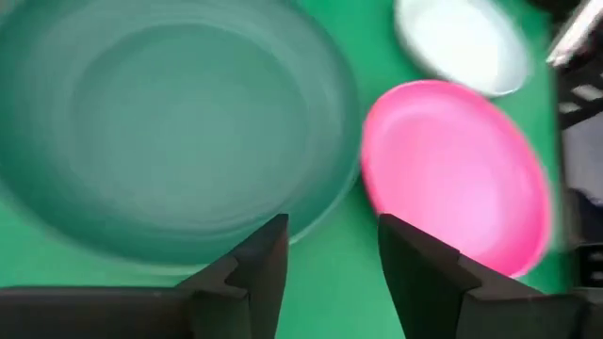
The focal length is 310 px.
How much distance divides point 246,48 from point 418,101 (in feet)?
0.586

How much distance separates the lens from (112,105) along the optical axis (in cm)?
22.4

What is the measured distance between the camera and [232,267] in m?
0.065

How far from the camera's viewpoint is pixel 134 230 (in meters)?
0.194

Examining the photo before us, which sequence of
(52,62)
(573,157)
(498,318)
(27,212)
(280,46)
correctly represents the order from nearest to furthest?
(498,318) < (27,212) < (52,62) < (280,46) < (573,157)

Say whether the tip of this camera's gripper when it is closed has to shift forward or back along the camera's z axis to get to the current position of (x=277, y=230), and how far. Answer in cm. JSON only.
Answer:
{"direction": "back", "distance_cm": 2.1}

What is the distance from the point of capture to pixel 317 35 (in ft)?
0.888

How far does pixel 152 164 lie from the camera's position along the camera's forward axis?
0.216 meters

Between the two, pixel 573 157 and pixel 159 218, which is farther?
pixel 573 157

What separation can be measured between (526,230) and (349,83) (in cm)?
21.2

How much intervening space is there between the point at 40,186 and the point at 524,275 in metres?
0.398

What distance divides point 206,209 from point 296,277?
8.3cm

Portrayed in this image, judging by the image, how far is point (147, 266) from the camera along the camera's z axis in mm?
167

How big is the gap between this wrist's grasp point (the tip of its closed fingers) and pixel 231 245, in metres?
0.114

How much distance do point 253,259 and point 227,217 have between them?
0.497 feet

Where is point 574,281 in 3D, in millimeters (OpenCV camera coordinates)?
(262, 106, 293)

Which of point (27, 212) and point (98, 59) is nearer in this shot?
point (27, 212)

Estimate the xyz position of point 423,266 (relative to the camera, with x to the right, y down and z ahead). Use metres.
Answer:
(0.029, 0.022, 0.073)

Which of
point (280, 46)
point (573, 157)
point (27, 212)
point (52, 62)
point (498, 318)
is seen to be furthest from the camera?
point (573, 157)

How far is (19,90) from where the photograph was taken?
20.1 centimetres

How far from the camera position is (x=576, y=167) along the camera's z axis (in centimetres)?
37.4

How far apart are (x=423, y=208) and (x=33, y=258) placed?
294 millimetres

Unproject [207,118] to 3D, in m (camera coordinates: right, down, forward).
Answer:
(-0.076, -0.043, 0.241)

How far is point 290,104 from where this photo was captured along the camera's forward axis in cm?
26.0

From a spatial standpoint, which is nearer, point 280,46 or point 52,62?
point 52,62

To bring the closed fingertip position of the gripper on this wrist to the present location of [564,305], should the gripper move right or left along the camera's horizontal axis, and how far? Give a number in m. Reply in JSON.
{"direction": "right", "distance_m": 0.023}

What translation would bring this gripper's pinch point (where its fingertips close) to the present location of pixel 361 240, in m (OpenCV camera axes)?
(0.038, 0.038, 0.145)
